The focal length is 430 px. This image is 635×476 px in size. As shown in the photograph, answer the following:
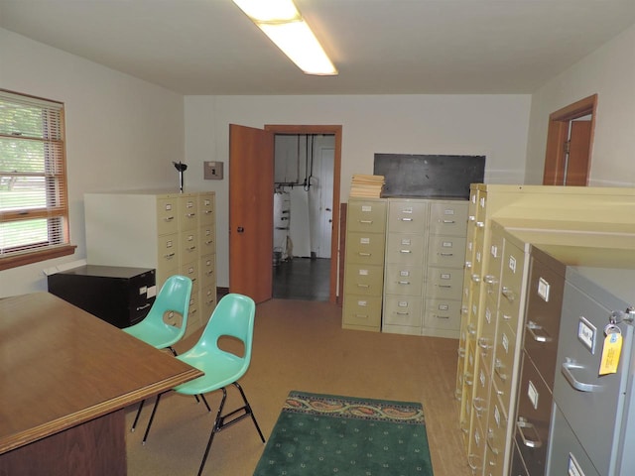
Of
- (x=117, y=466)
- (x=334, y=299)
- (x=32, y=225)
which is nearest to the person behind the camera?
(x=117, y=466)

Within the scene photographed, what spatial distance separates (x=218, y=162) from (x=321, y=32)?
2930 millimetres

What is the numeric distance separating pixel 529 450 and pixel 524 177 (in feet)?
13.5

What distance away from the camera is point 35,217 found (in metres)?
3.37

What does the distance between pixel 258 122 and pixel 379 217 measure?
6.89 ft

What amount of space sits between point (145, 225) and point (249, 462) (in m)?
2.25

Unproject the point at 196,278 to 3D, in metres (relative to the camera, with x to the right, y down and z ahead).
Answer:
(-1.26, 0.42, 4.55)

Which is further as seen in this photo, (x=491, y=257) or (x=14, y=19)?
(x=14, y=19)

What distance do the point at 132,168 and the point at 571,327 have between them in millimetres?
4397

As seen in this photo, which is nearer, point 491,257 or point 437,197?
point 491,257

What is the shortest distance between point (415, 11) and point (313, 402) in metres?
2.63

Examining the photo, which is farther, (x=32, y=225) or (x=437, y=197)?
(x=437, y=197)

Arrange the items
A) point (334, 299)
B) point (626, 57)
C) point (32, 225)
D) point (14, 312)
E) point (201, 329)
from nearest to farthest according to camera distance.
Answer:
1. point (14, 312)
2. point (626, 57)
3. point (32, 225)
4. point (201, 329)
5. point (334, 299)

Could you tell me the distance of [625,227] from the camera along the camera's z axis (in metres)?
2.04

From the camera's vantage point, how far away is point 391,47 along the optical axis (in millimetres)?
3232

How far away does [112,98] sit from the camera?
4.18 m

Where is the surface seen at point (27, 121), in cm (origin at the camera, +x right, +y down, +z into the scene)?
(-218, -88, 327)

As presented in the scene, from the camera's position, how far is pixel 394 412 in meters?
3.02

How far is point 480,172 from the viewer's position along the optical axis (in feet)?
16.6

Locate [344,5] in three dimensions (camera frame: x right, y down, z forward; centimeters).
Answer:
(16, -132, 247)

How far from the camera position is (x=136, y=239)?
12.7 feet

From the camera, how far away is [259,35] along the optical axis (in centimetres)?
303

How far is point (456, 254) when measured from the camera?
4344 millimetres
